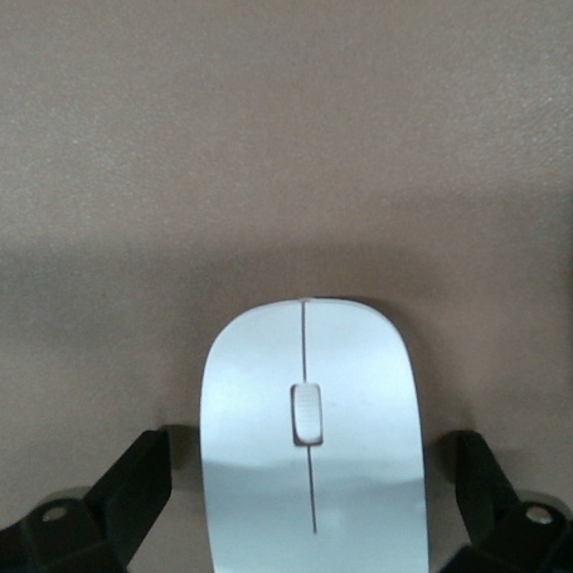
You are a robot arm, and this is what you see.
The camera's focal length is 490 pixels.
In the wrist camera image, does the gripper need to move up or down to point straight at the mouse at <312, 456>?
up
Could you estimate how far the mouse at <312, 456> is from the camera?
119 millimetres
